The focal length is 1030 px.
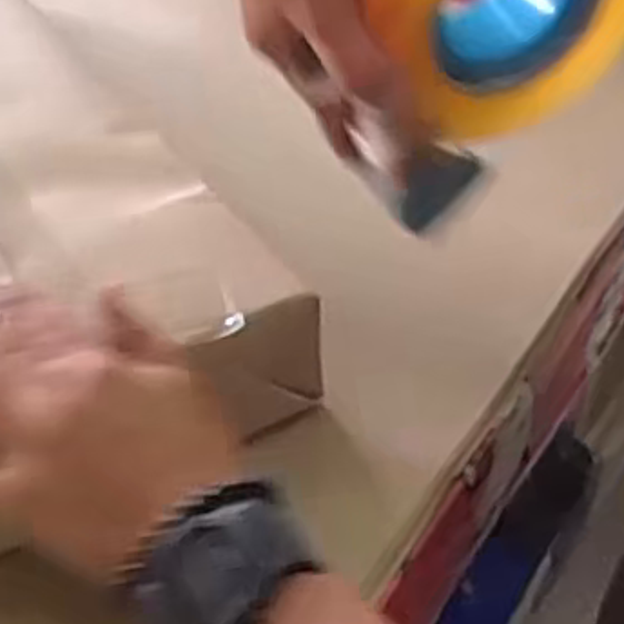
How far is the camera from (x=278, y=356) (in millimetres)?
461

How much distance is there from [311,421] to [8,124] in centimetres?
23.6

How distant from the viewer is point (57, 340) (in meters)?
0.41

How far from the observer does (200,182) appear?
512mm

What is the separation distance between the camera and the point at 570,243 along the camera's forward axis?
0.70 meters

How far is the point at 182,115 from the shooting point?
560mm

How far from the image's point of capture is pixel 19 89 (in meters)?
0.57

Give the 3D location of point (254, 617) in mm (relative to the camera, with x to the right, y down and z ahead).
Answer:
(-18, 91, 328)

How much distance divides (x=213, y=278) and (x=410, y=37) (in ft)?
0.48

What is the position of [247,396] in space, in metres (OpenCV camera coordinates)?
(-0.029, 0.036, 0.465)

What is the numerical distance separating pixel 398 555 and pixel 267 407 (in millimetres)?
85

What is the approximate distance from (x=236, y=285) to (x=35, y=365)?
101mm

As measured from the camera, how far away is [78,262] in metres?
0.46

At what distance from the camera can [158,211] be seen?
490 millimetres

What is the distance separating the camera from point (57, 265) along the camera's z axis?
18.06 inches

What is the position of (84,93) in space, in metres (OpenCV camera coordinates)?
(-0.132, -0.126, 0.576)

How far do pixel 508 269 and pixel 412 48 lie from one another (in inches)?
12.84
